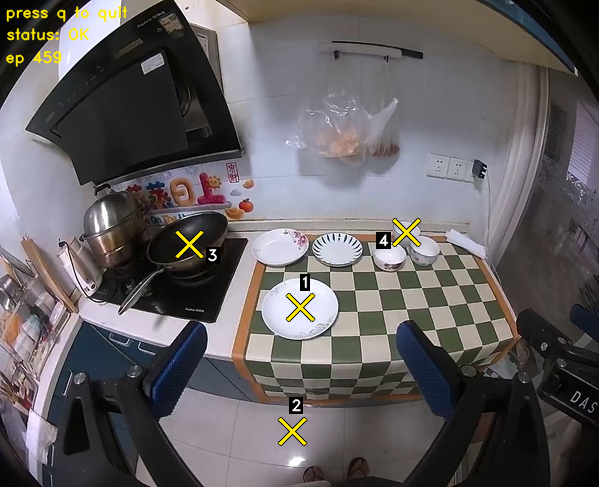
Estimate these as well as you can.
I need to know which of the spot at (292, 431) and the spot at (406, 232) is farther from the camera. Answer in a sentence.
Of the pair the spot at (292, 431) and the spot at (406, 232), the one farther out is the spot at (292, 431).
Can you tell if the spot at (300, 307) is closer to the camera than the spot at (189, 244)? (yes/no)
Yes.
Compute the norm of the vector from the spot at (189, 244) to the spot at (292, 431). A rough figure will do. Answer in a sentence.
The 3D distance between the spot at (189, 244) and the spot at (292, 431) comes to 1039 millimetres.
